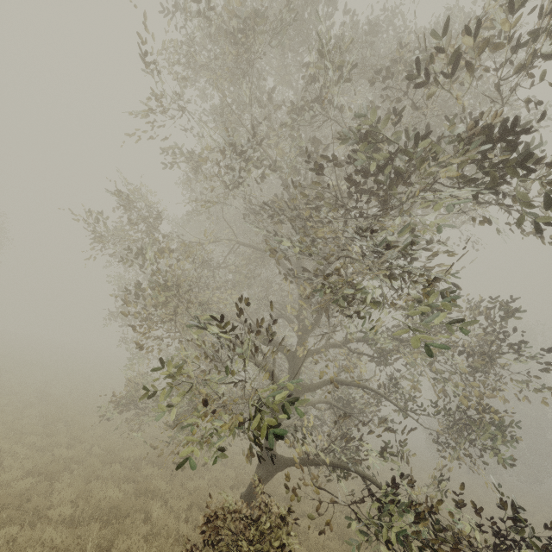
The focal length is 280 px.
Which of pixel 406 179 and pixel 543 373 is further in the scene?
pixel 543 373

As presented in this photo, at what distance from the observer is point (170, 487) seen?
900 cm

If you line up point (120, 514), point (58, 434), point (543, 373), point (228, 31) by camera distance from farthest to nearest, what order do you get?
1. point (543, 373)
2. point (58, 434)
3. point (120, 514)
4. point (228, 31)

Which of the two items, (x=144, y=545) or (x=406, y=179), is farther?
(x=144, y=545)

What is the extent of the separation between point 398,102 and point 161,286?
655 centimetres

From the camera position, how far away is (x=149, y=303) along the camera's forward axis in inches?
291

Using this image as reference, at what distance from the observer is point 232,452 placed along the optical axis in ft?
47.2

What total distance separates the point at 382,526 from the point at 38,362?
30620mm

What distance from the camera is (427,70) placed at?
3.27 meters

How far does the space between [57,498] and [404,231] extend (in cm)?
1028

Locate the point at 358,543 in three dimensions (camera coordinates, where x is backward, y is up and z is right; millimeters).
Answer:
(-5621, -5454, 1678)

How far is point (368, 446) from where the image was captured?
696 centimetres

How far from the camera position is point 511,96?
11.5 feet

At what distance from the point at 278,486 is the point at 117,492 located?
6512 millimetres

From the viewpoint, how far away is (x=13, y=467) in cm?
816

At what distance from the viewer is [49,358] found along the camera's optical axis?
1134 inches

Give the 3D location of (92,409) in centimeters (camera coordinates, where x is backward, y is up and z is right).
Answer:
(-1578, -762, -1048)

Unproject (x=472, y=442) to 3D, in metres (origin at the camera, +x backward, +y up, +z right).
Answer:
(-7.67, -4.62, 5.45)

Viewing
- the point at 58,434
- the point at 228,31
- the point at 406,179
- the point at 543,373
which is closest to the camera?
the point at 406,179

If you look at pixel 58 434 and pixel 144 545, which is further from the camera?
pixel 58 434

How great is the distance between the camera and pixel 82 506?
705 centimetres

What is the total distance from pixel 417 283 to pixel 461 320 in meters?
0.70
